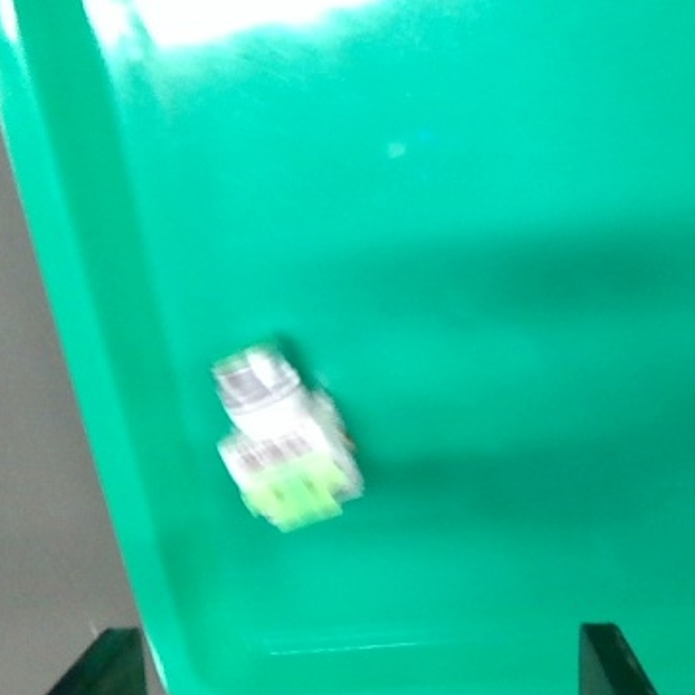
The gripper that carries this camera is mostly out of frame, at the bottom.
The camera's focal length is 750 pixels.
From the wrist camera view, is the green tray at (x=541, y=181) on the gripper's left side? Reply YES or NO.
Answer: NO.
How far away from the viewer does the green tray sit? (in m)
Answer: 0.251
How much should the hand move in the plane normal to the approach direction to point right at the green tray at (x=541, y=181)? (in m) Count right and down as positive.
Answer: (0.054, -0.125)
